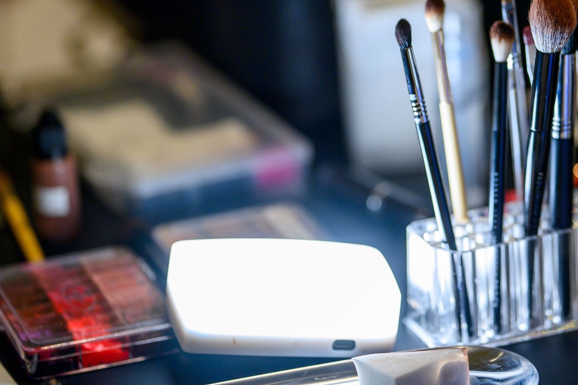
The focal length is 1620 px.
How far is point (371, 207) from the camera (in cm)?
104.8
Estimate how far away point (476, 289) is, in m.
0.853
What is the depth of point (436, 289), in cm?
85.7
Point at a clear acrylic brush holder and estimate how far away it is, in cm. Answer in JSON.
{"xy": [517, 281], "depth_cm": 85.7}
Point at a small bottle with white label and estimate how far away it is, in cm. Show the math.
Location: (54, 181)
Edge pixels: (47, 109), (60, 240)
Size in the image = sqrt((60 - 47)**2 + (240 - 109)**2) = 132 px
Actual size ~ 8.5 cm
Distance from the camera = focal length * actual size / size in the image = 1620 * 8.5 / 132 = 104.3 cm
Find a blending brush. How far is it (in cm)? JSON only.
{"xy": [566, 142], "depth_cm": 81.7}
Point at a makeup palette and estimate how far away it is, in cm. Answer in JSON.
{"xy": [78, 311], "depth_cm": 90.1}
